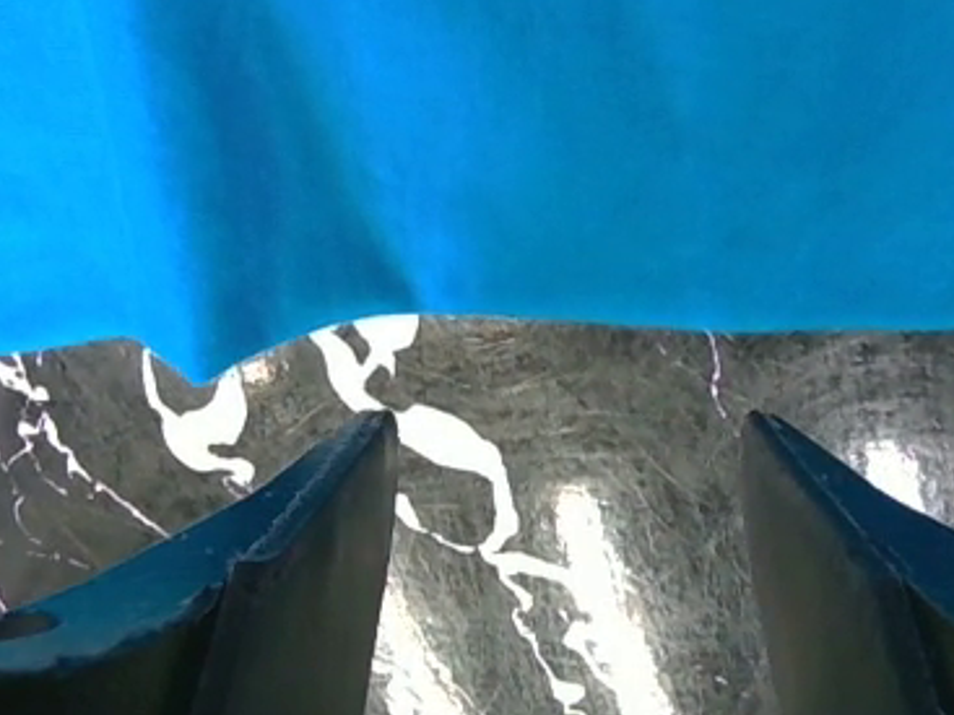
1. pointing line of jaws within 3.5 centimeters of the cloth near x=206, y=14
no
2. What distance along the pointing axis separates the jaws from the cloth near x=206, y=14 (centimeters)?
3.8
